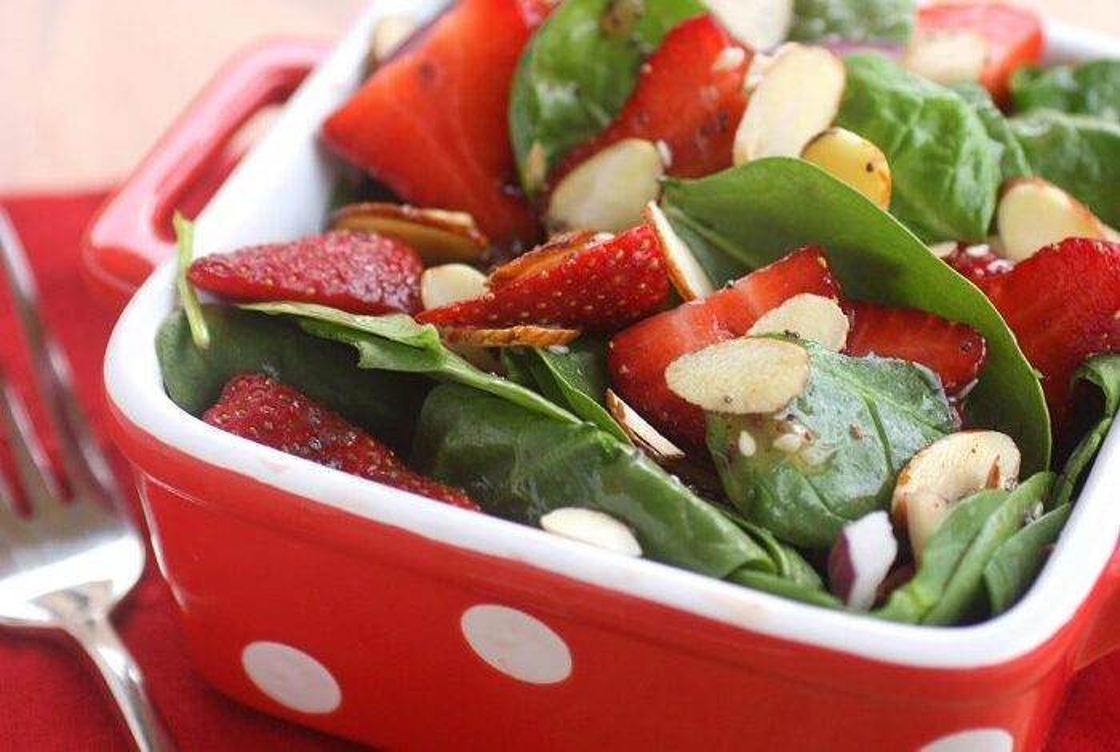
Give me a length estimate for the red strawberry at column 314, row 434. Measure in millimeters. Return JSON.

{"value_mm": 35}

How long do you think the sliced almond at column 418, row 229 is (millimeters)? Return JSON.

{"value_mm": 22}

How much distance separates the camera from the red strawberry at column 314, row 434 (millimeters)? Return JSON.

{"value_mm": 317}

